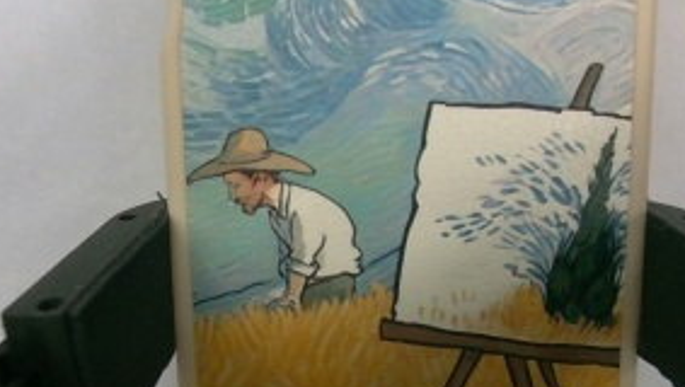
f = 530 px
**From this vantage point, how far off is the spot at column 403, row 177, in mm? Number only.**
76

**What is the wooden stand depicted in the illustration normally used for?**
Supporting a canvas during painting.

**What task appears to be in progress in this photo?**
A gripper appears to be grasping or positioning a flat, illustrated item between its black jaws.

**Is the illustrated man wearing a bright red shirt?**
No, the illustrated man is wearing a white shirt.

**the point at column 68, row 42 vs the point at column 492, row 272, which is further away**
point at column 68, row 42

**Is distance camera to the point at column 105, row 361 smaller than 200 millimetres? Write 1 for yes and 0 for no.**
1

